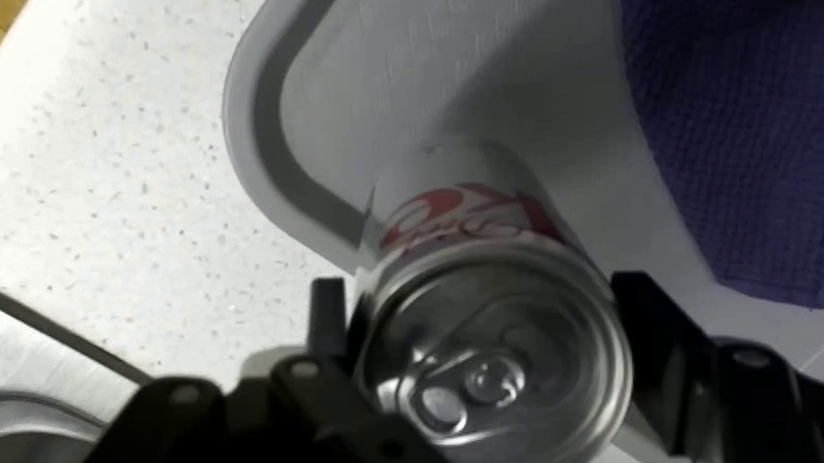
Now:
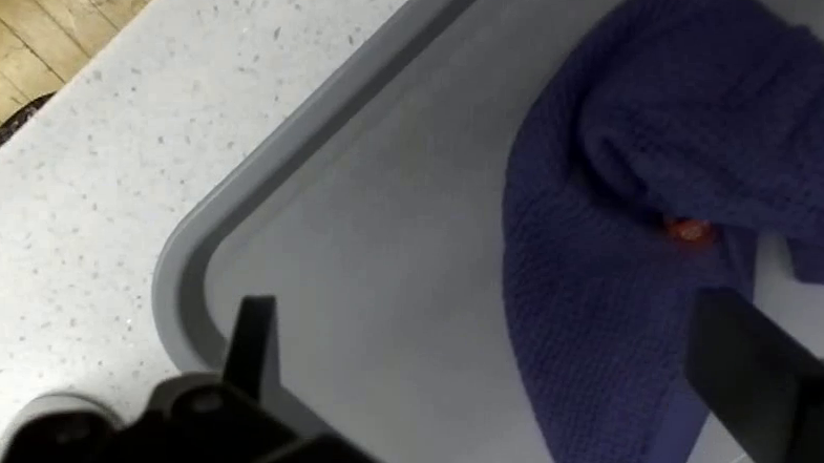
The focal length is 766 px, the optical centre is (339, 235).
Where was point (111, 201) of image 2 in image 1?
[163, 34]
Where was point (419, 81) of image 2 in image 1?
out of view
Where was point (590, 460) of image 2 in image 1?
[759, 263]
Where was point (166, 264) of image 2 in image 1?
[233, 97]
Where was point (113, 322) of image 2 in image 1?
[188, 182]
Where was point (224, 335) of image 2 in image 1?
[311, 177]
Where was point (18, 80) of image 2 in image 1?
hidden
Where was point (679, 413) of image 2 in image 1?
out of view
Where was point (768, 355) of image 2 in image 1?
on the gripper
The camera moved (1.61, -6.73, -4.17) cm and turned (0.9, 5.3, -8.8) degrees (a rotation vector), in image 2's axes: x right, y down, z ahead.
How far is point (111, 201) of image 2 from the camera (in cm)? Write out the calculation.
Match in image 1: (163, 34)
Lens distortion: small
With the camera's turn undone = (163, 34) rotated by (-0.9, -5.3, 8.8) degrees = (121, 12)
Disparity in y = 12 - 201 = -189 px
Pixels from centre = 12 - 235 = -223 px
Depth = (focal length * move down - pixels from centre * move ahead) / disparity = (766 * (-6.73) - (-223) * (-4.17)) / (-189) = (-5155.18 - 929.91) / (-189) = -6085.09 / (-189) = 32.2 cm
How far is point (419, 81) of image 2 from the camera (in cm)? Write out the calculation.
Match in image 1: out of view, so can't triangulate
Depth: about 30.5 cm
